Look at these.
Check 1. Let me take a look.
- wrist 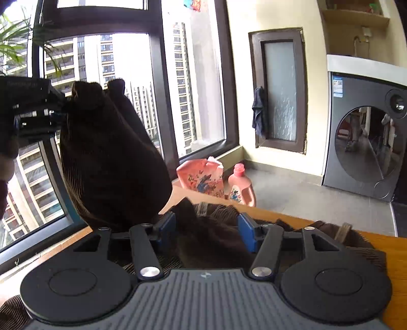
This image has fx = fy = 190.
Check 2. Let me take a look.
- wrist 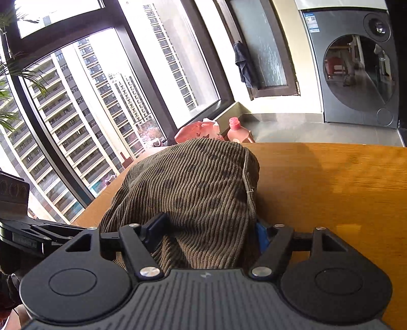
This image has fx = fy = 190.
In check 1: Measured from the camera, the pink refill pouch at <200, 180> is 1.041 m away.
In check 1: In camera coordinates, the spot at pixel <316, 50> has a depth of 1.058 m.
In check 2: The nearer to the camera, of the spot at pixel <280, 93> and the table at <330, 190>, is the table at <330, 190>.
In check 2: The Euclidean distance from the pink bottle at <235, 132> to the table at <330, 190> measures 0.859 m.
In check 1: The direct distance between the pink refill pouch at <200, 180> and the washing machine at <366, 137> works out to 1.184 m.
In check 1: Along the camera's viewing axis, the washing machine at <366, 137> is 0.951 m out.
